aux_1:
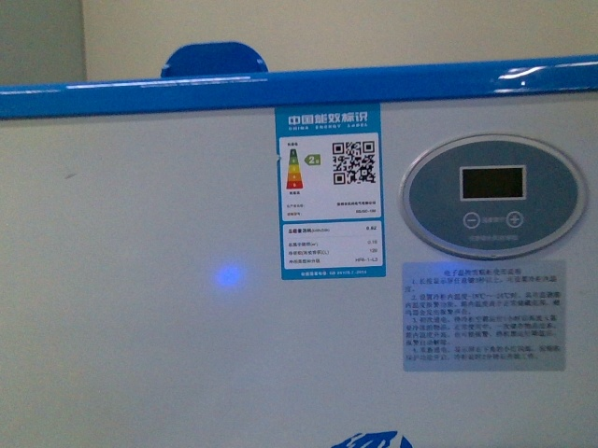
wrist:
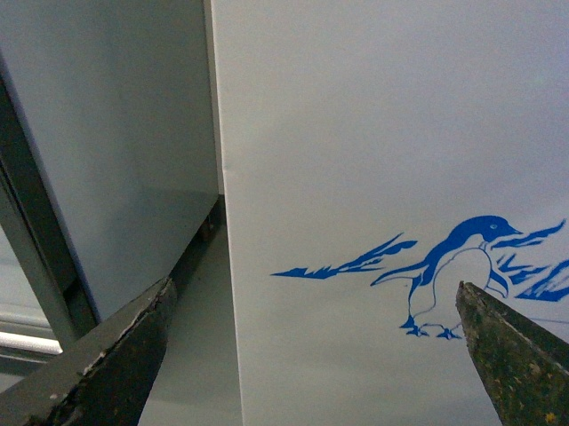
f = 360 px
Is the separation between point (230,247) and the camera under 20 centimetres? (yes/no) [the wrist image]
no
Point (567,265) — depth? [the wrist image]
24.2 centimetres
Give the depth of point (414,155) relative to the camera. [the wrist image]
21.9 centimetres
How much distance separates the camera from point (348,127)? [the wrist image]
21.5 centimetres
